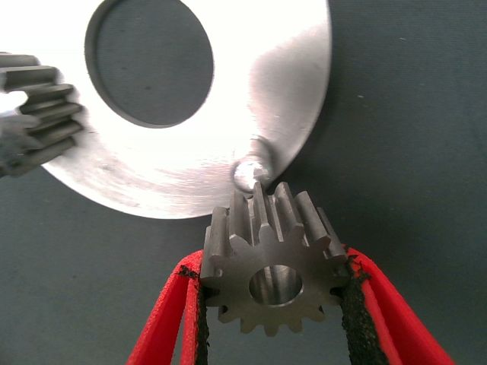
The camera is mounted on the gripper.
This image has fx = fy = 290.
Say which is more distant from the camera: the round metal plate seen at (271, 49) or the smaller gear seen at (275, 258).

The round metal plate.

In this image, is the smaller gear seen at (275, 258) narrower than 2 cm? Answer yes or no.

No.

